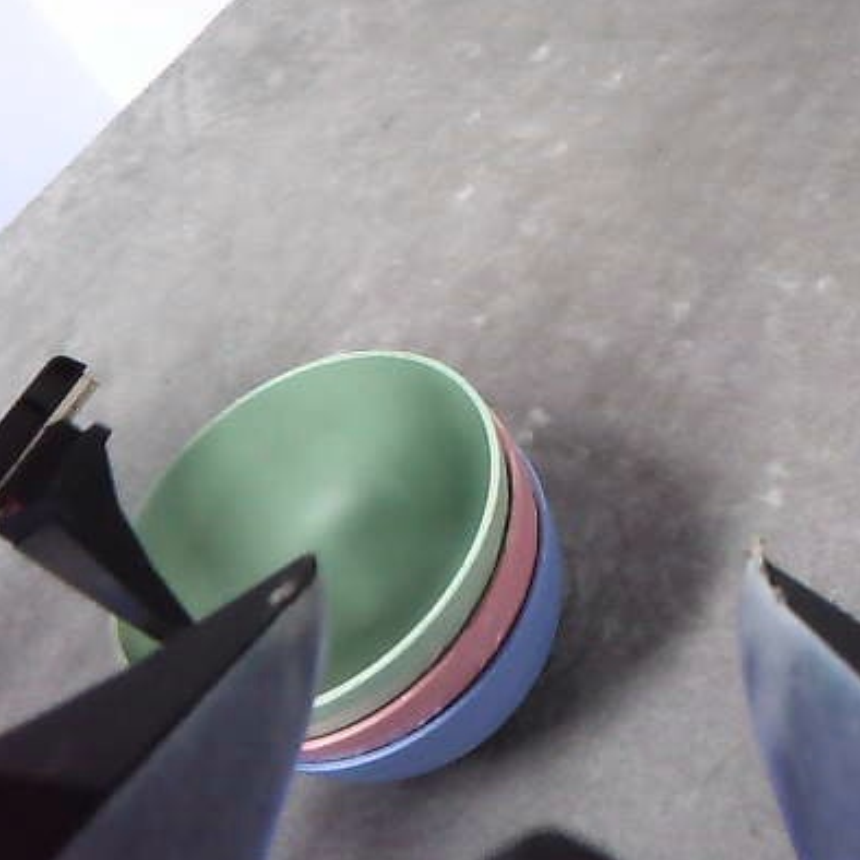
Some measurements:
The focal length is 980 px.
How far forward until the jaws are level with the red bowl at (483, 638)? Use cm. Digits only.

15.6

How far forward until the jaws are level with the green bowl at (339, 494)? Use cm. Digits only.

26.4

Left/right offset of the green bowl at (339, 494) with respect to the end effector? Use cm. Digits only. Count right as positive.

-8.3

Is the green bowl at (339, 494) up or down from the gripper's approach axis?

down

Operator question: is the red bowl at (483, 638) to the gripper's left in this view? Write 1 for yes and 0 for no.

1

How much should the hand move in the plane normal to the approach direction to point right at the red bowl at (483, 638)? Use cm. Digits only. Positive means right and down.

(-1.6, 12.0)

